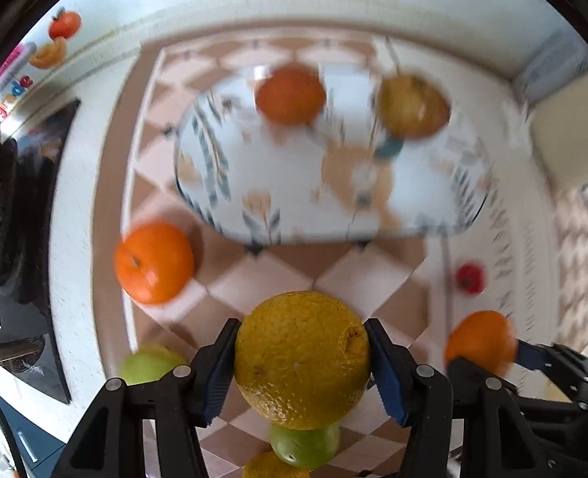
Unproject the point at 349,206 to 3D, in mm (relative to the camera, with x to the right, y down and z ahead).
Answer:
(45, -26, 195)

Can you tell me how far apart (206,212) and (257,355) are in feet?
0.38

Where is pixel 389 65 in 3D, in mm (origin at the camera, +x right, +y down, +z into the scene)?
(114, -216, 232)

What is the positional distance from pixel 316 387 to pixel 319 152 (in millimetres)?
178

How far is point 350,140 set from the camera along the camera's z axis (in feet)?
0.67

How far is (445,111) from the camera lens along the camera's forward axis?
0.16 metres

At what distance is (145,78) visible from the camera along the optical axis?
0.21 metres

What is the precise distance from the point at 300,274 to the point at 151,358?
13.4 centimetres

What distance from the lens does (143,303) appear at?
15.2cm

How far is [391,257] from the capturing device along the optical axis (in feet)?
0.66

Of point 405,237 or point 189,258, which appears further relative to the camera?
point 405,237

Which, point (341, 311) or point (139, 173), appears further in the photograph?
point (139, 173)

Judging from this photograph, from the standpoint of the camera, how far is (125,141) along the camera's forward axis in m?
0.20

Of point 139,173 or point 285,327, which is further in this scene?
point 139,173

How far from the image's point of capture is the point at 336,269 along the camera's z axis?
0.20 metres

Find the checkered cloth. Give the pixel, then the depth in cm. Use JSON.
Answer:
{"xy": [340, 274], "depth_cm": 19.7}

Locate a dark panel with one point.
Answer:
[34, 246]

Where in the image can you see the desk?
(78,226)

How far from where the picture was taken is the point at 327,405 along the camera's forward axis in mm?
78

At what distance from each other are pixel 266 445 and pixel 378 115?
0.31 metres
